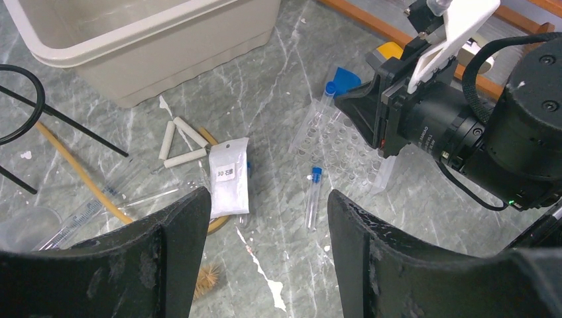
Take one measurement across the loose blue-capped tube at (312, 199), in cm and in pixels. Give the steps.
True size ≈ 8.4 cm
Opposite edges: (309, 229), (317, 166)
Size in the image = √((317 - 309)² + (229 - 166)²) = 64 px
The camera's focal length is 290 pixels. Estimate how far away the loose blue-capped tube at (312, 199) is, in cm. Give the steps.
Distance = focal length × true size / size in the image = 290 × 8.4 / 64 = 38.1 cm
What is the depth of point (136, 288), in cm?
7.3
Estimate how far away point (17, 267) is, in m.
0.043
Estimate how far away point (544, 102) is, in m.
0.137
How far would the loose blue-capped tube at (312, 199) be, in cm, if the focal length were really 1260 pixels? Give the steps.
Distance = focal length × true size / size in the image = 1260 × 8.4 / 64 = 165.4 cm
